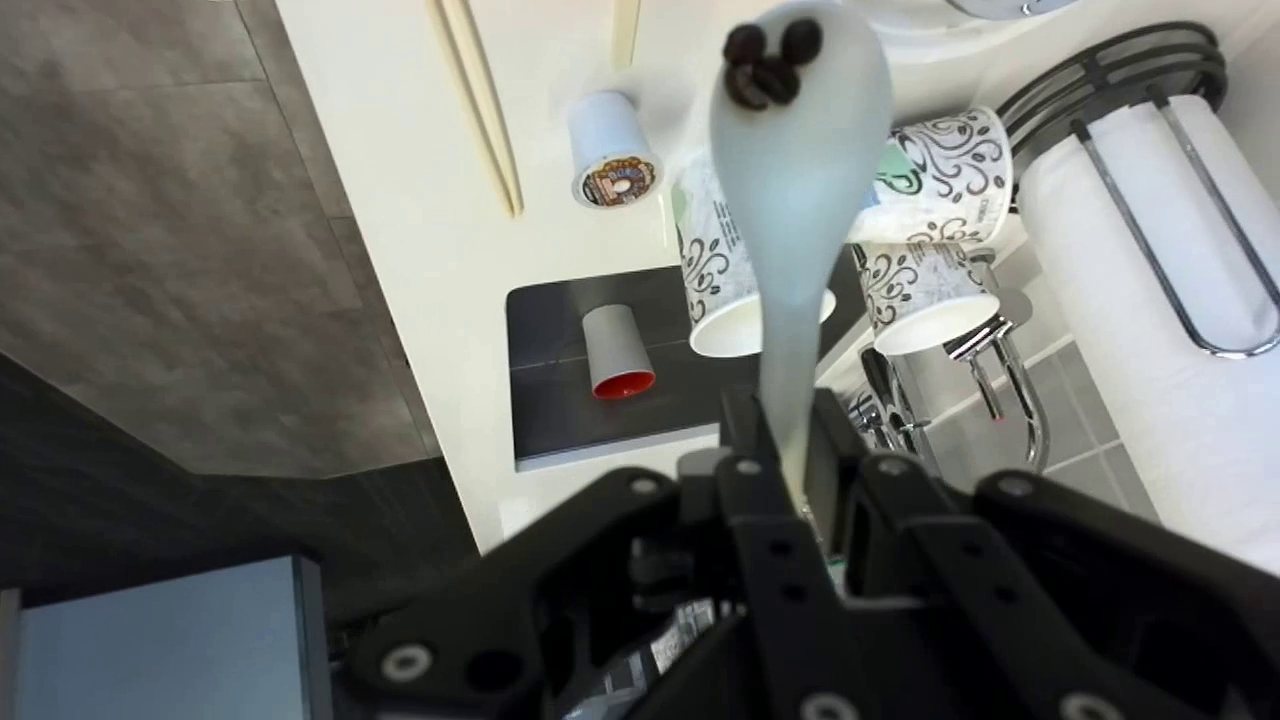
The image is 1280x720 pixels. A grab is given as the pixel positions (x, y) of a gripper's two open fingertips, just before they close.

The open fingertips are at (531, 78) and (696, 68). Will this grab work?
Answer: No

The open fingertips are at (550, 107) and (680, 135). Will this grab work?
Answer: Yes

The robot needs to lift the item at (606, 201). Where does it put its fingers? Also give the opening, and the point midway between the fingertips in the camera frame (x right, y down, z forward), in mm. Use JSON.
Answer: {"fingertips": [[533, 157], [681, 120]], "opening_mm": 80, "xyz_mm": [-20, -118, 385]}

